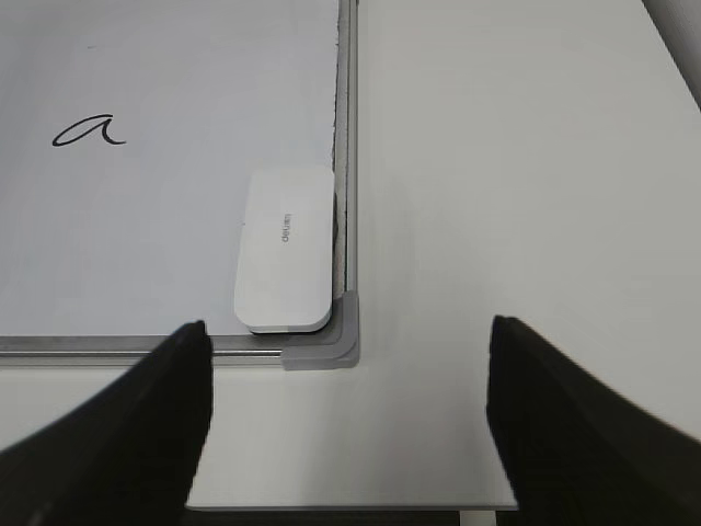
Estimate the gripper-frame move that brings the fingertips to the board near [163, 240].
In the end effector's own frame, reaching the board near [163, 240] takes a move of 127 mm left, 85 mm down and 256 mm forward.
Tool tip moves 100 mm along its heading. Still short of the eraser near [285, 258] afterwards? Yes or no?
yes
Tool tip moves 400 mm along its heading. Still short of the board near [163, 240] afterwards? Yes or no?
no
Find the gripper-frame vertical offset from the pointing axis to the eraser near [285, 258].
In gripper coordinates, the vertical correction needed to align with the eraser near [285, 258] is 81 mm down.
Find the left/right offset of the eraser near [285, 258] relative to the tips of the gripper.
The left/right displacement of the eraser near [285, 258] relative to the tool tip is 37 mm left.
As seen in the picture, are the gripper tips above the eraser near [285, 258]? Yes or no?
No.
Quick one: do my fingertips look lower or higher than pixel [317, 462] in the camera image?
The fingertips are higher in the camera image.
